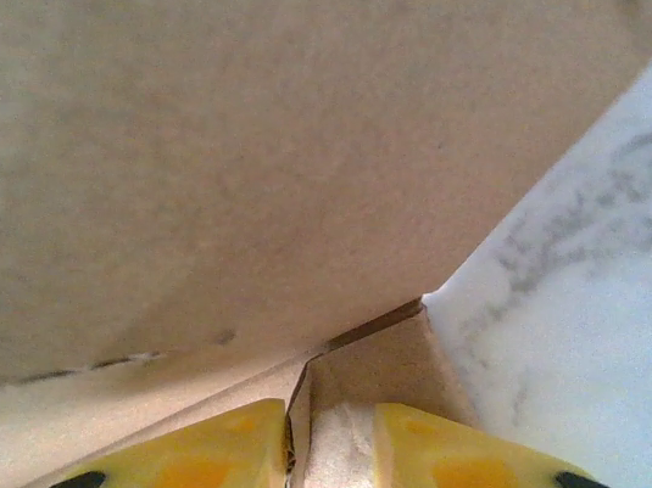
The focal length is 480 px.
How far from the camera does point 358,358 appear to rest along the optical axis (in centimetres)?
10.0

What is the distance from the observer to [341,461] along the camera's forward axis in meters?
0.098

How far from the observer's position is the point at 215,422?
3.13 inches

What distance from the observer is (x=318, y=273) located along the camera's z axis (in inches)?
2.58

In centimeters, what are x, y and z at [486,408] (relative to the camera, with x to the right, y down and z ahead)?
(3.0, 3.0, 8.8)

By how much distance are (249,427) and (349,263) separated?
1.33 inches

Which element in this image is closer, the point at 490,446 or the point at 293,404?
the point at 490,446

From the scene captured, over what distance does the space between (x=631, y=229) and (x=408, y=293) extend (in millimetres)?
38

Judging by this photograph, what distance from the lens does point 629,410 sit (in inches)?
2.91

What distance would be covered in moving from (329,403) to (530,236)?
0.053 m

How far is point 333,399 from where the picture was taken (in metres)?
0.101

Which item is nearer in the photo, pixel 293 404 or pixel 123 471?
pixel 123 471

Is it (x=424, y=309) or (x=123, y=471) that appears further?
(x=424, y=309)

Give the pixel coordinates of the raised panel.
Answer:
(257, 139)

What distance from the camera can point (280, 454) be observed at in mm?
85

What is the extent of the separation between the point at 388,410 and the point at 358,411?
1.5cm

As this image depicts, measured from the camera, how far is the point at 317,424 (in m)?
0.102

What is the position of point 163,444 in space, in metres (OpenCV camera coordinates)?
(-0.024, 0.030, 0.072)
